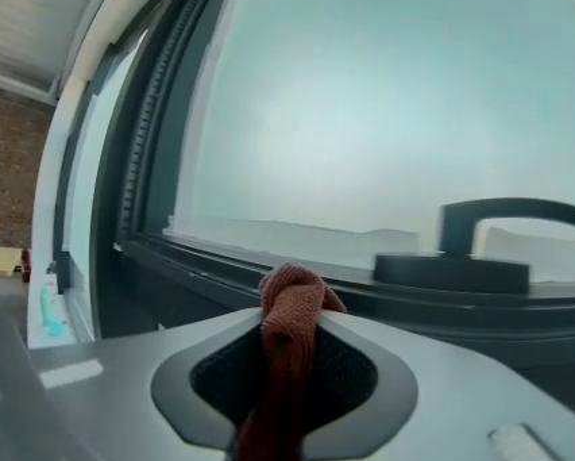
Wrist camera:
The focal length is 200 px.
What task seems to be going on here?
The gripper seems to be wiping a window or its frame with a cloth.
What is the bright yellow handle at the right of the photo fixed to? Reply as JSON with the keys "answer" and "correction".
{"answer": "the dark frame by the glass", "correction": "the handle is black, not bright yellow"}
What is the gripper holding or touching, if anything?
A reddish-brown cloth
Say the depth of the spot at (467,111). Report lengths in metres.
0.131 m
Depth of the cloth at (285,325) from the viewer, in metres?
0.082 m
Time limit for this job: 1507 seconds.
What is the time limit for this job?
1507 seconds
